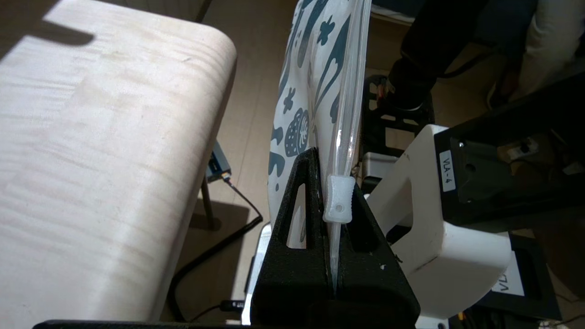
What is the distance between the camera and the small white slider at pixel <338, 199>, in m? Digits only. 0.091
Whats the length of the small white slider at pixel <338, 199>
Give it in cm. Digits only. 1.5
